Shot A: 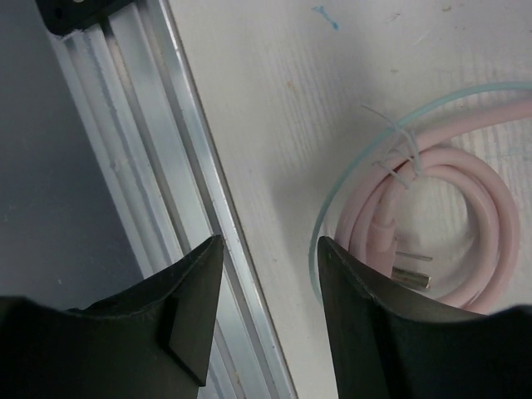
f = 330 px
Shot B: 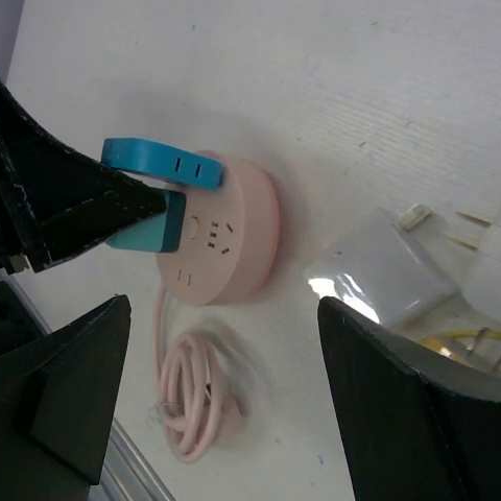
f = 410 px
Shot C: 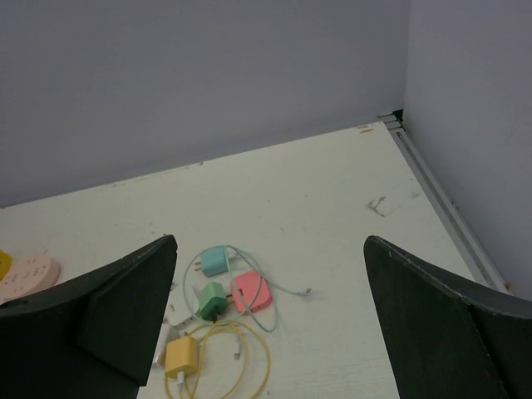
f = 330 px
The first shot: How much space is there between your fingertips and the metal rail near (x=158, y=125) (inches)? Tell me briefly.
Close to 4.4 inches.
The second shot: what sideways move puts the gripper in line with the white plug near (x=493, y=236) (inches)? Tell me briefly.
My estimate is 4.9 inches right.
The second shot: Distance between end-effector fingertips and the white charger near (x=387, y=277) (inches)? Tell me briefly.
The gap is 3.8 inches.
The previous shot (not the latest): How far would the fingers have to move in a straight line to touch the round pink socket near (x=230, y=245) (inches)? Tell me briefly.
Distance is 3.6 inches.
